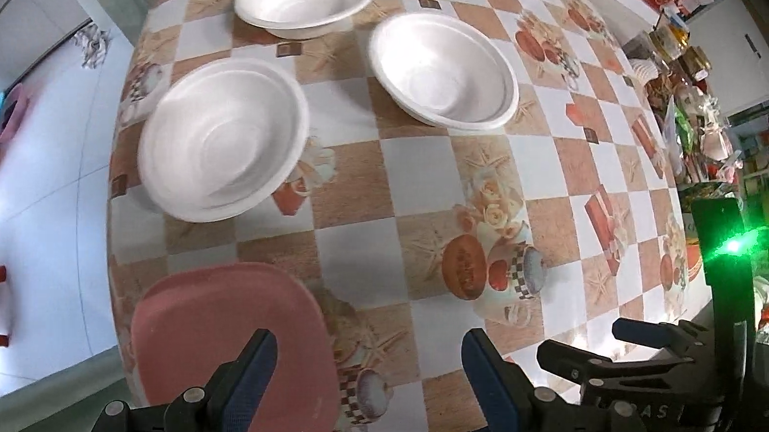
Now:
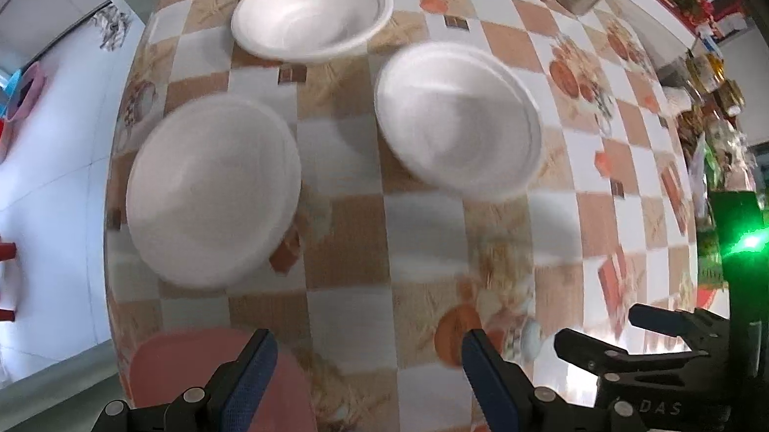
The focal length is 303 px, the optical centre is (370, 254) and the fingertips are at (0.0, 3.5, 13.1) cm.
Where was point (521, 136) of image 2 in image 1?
[497, 87]
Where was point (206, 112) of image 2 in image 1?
[216, 74]
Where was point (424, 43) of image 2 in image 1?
[405, 15]
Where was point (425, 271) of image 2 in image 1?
[425, 204]
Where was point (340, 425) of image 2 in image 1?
[357, 371]
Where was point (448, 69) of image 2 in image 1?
[427, 34]
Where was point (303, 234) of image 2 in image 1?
[308, 179]
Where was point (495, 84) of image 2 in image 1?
[469, 45]
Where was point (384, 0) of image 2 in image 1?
out of view
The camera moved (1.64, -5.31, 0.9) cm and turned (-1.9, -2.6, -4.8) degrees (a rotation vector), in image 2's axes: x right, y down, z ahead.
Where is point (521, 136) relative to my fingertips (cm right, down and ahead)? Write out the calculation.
Match in image 1: (497, 87)
Lens distortion: too large to triangulate
Estimated depth ≈ 19.3 cm
Right of the camera ≈ 11.3 cm
Down from the camera ≈ -8.8 cm
From the fingertips = (right, down, depth) - fingertips = (11.3, -8.8, 19.3) - (0.0, 3.5, 13.1) = (11.3, -12.3, 6.2) cm
Between the fingers? no
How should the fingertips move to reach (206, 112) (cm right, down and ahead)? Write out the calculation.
Match in image 1: (216, 74)
Lens distortion: too large to triangulate
Estimated depth ≈ 16.5 cm
Right of the camera ≈ -11.0 cm
Down from the camera ≈ -9.5 cm
From the fingertips = (right, down, depth) - fingertips = (-11.0, -9.5, 16.5) - (0.0, 3.5, 13.1) = (-11.0, -13.0, 3.4) cm
Between the fingers? no
